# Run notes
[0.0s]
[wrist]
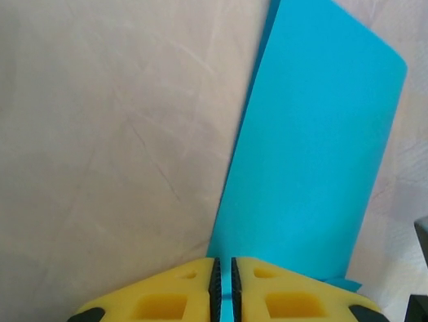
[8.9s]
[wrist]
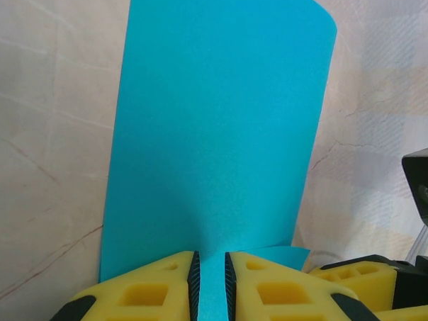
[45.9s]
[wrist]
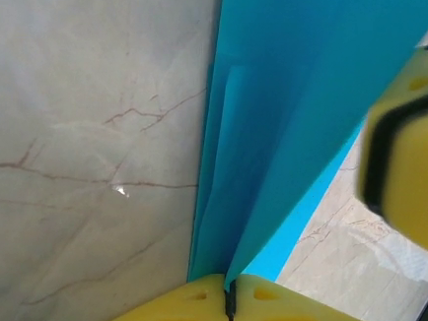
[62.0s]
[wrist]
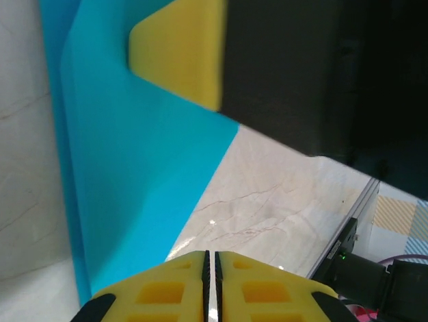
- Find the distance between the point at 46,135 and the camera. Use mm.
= 81
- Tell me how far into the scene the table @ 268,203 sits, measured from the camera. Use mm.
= 207
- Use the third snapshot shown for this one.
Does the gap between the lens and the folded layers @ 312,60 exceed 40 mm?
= Yes.
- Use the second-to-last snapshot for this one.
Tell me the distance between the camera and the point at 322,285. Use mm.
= 147
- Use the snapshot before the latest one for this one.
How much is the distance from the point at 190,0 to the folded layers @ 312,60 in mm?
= 25
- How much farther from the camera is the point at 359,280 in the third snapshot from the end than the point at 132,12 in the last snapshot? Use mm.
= 49
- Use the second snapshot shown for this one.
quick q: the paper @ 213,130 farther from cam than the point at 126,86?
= Yes.
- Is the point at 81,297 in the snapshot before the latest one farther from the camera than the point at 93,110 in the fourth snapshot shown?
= No.
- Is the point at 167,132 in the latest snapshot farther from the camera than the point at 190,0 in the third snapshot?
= Yes.
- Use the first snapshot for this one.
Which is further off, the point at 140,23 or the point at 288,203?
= point at 288,203
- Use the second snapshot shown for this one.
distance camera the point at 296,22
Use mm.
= 111
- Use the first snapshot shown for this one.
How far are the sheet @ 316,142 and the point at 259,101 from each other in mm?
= 34
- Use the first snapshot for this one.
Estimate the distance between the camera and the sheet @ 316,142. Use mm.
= 113
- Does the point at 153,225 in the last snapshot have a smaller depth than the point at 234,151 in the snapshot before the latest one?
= No.
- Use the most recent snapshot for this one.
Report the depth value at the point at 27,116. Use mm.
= 76
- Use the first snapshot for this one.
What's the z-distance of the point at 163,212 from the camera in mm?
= 79
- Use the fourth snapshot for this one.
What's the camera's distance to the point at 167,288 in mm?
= 70
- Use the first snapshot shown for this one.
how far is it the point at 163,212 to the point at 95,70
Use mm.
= 36
